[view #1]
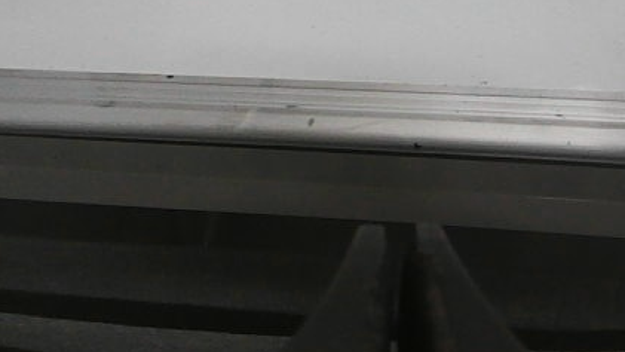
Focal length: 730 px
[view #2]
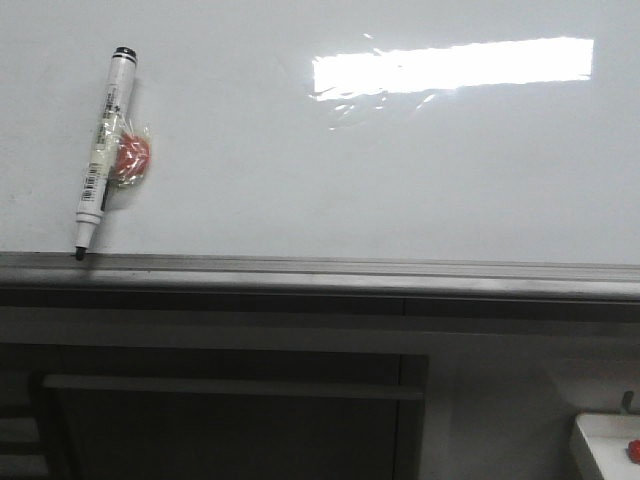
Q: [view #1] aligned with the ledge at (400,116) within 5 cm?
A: yes
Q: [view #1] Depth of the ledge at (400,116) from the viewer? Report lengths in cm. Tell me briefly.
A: Around 23 cm.
